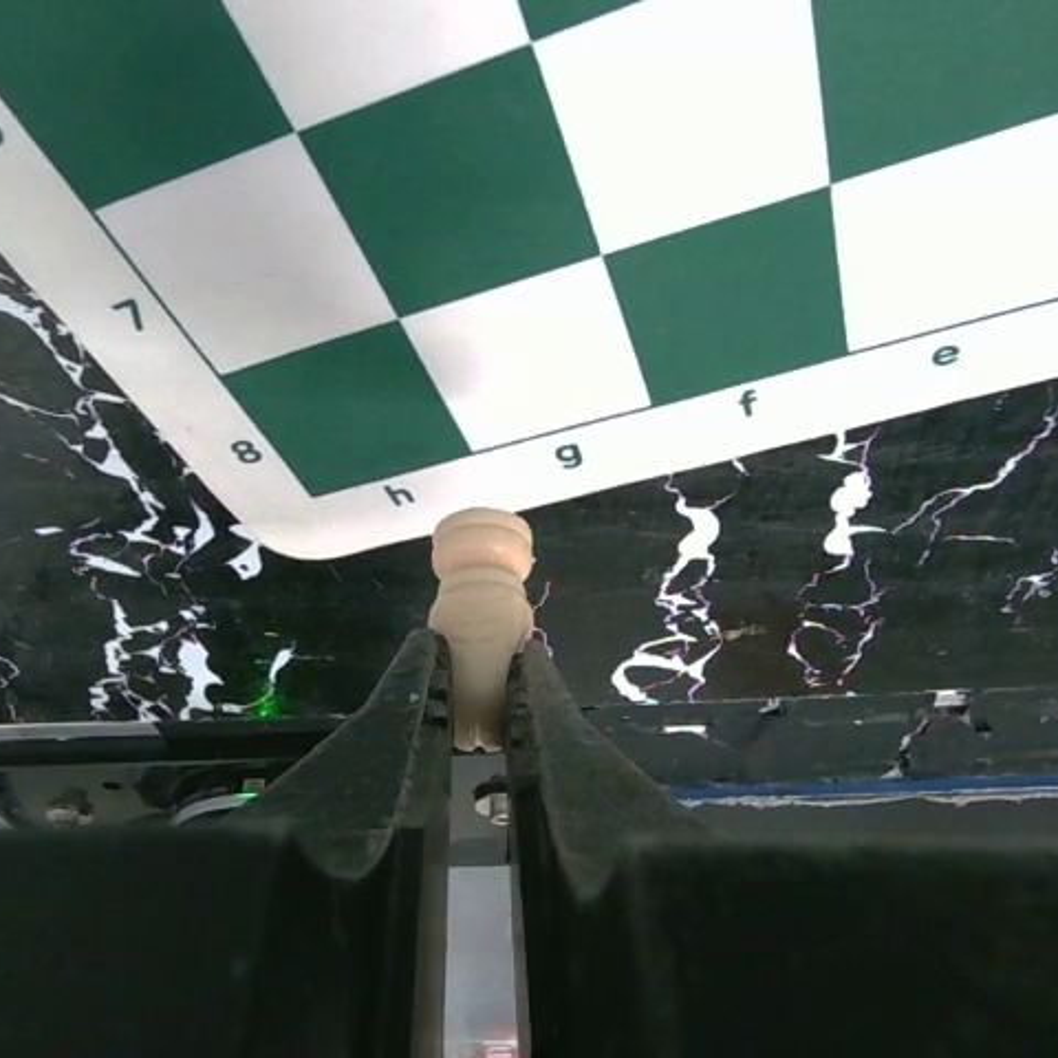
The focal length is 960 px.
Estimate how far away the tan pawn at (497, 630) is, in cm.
14.5
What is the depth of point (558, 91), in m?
0.136
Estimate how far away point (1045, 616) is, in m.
0.246
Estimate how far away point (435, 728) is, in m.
0.101
